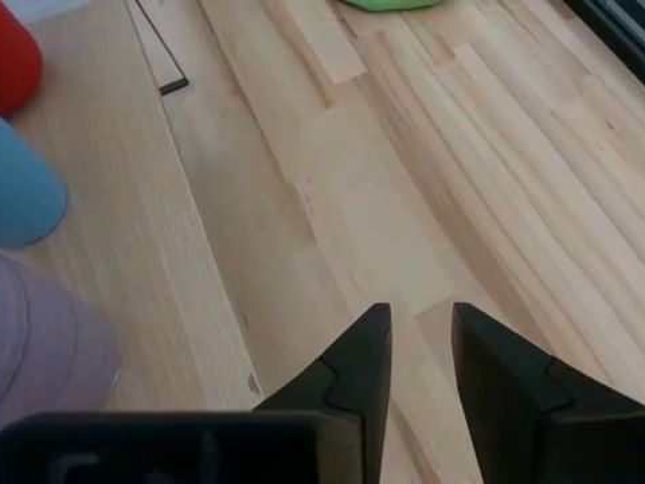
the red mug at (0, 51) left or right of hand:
Left.
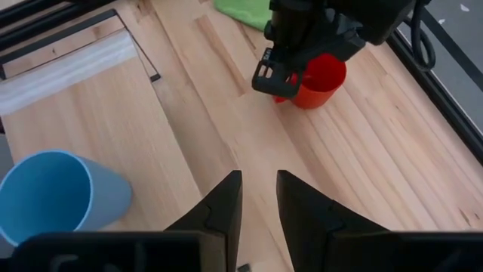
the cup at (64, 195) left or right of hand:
Left.
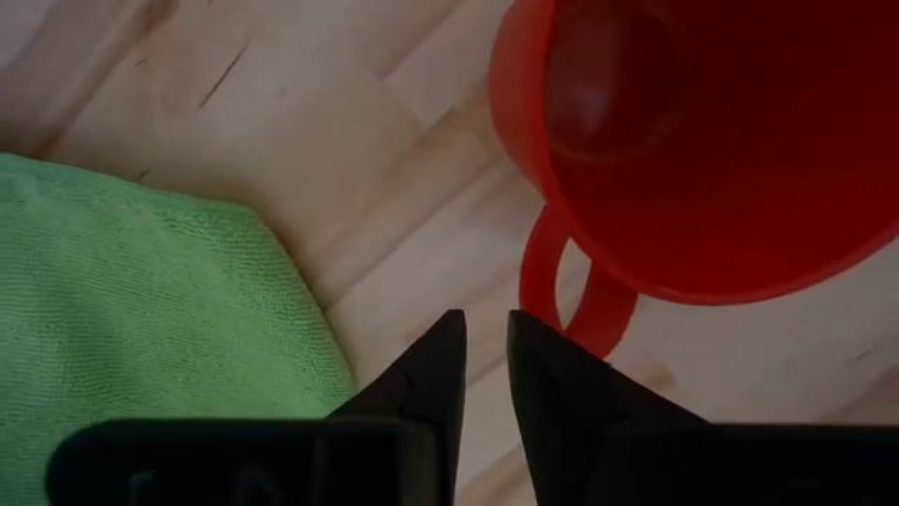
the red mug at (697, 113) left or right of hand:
Right.
